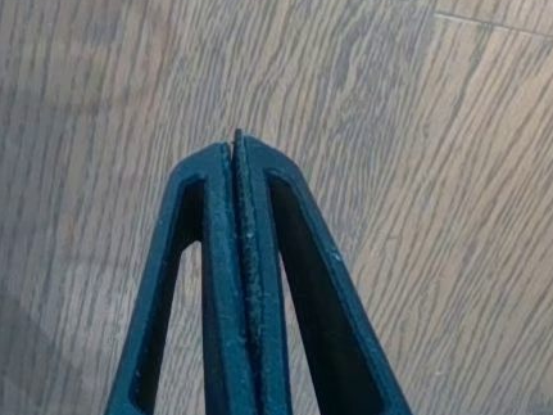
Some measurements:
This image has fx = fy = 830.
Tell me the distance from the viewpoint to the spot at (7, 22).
16.1 inches
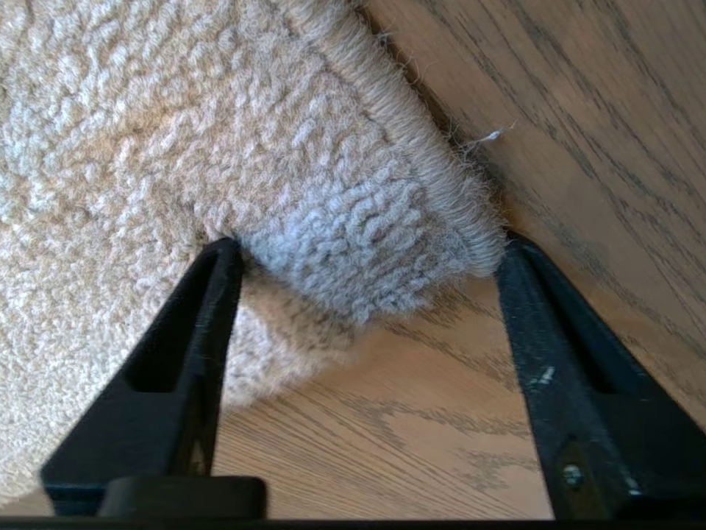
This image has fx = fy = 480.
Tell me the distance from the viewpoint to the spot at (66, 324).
5.8 inches
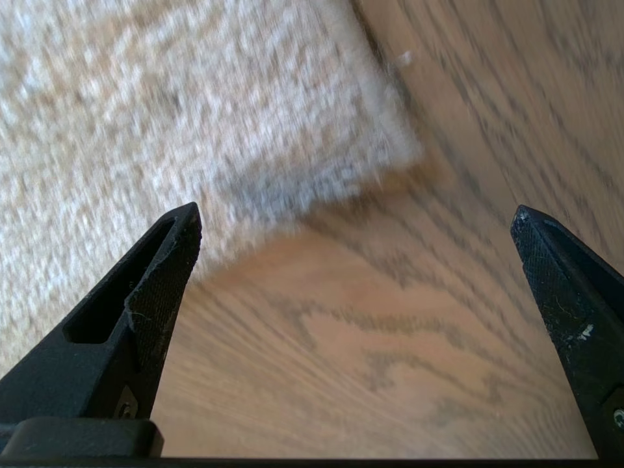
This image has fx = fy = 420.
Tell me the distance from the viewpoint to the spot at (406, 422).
13.0 inches
